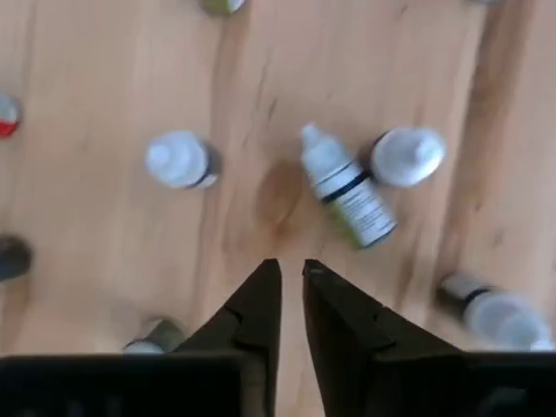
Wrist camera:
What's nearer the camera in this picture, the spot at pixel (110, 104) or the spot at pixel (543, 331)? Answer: The spot at pixel (543, 331).
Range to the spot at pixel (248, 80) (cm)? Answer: 14.9 cm.
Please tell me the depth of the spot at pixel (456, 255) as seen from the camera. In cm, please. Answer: 15.0 cm.
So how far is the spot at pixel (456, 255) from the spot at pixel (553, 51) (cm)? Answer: 8.4 cm.
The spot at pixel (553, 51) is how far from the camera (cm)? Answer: 14.6 cm.
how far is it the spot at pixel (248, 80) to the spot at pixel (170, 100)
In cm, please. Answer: 3.2 cm.
